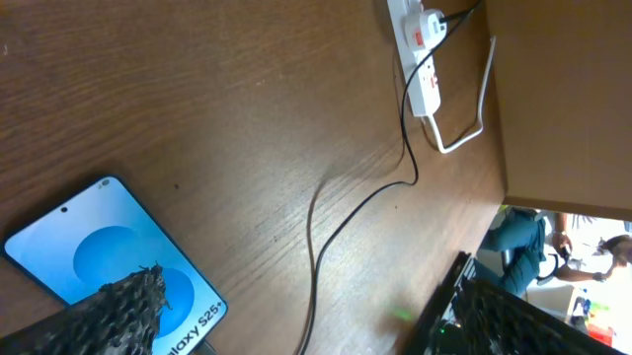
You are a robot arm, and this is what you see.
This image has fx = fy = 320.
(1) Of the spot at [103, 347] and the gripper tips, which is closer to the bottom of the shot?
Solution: The spot at [103, 347]
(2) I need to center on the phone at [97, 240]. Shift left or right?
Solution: Left
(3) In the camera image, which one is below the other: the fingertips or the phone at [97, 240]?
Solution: The fingertips
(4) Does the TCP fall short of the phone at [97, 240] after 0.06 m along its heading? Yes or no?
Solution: Yes
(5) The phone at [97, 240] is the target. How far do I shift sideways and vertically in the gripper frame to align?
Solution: Left by 0.150 m, down by 0.062 m
